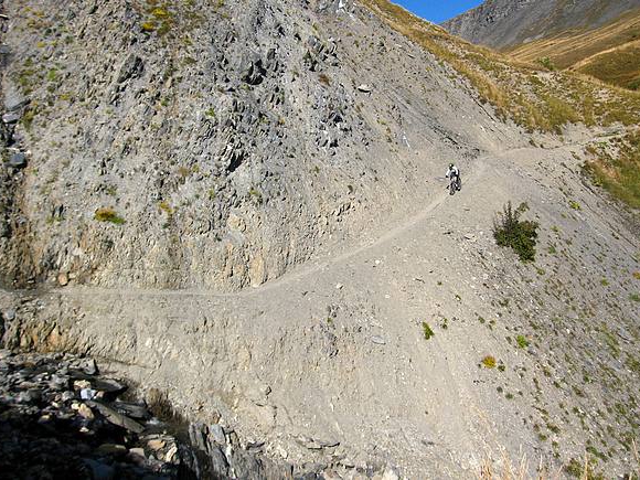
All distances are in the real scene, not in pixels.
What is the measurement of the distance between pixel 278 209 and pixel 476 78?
42.1 m

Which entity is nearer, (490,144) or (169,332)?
(169,332)

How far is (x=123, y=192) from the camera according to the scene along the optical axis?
74.0ft

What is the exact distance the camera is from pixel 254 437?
18.2 m

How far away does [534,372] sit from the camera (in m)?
22.0

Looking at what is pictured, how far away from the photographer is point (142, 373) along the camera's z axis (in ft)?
61.1

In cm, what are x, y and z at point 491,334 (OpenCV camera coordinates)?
(1044, 576, 2313)

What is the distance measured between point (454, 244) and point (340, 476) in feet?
57.2

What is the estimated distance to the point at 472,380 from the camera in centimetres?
2130

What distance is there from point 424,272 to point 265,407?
44.0ft

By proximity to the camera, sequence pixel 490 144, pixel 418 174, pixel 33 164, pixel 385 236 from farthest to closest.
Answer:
pixel 490 144, pixel 418 174, pixel 385 236, pixel 33 164

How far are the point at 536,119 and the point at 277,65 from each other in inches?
1498

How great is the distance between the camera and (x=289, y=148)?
1115 inches

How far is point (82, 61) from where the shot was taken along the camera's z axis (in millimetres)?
25420

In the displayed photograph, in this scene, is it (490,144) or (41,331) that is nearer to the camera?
(41,331)

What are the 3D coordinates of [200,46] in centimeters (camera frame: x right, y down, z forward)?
(-859, -1389, 2766)

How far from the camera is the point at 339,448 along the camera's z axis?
18662mm

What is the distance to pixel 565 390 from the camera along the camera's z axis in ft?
70.5

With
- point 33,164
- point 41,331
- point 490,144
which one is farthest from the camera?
point 490,144

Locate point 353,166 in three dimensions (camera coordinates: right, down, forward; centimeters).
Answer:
(271, -594, 3070)

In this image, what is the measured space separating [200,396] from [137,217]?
34.7ft

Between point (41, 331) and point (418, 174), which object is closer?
point (41, 331)

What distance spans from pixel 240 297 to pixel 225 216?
5.19m
